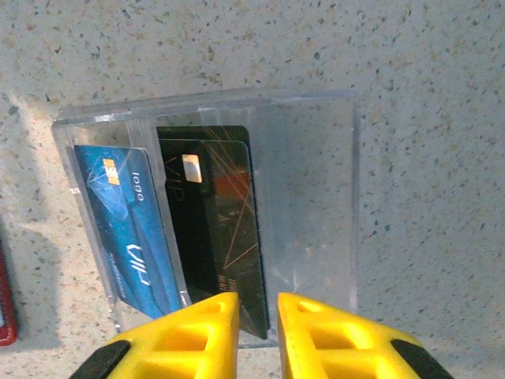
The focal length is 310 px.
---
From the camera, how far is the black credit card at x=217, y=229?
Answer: In this image, the depth of the black credit card at x=217, y=229 is roughly 4.8 inches.
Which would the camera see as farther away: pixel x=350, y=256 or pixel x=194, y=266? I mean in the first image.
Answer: Depth comparison of pixel x=350, y=256 and pixel x=194, y=266: the farther is pixel x=350, y=256.
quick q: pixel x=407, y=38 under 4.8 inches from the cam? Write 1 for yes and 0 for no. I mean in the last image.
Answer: 0
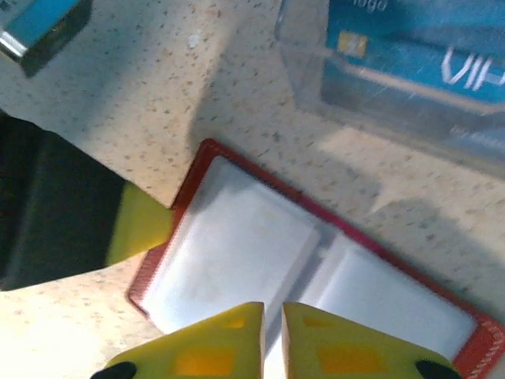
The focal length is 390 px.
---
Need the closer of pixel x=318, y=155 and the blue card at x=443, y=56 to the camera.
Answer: For pixel x=318, y=155 versus the blue card at x=443, y=56, closer to the camera is the blue card at x=443, y=56.
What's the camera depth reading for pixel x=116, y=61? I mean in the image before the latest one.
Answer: Relative to the camera, pixel x=116, y=61 sits at a depth of 5.4 inches.
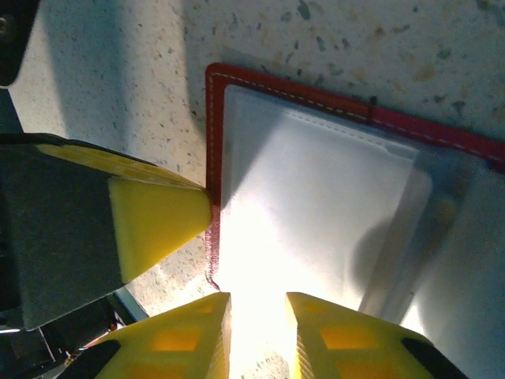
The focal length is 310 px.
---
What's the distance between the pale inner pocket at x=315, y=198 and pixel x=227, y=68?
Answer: The segment joining the pale inner pocket at x=315, y=198 and pixel x=227, y=68 has a length of 2.1 inches.
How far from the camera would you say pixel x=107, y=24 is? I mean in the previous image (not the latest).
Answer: Pixel x=107, y=24 is at a depth of 9.2 inches.
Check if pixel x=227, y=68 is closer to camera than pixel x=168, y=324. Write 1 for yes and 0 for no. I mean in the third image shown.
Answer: 0
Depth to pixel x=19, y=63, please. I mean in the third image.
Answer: The estimated depth of pixel x=19, y=63 from the camera is 4.9 inches.
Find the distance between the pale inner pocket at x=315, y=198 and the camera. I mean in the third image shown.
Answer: In camera coordinates, the pale inner pocket at x=315, y=198 has a depth of 3.5 inches.
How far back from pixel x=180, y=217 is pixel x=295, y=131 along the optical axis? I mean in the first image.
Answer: Depth-wise, pixel x=295, y=131 exceeds pixel x=180, y=217 by 1.4 inches.
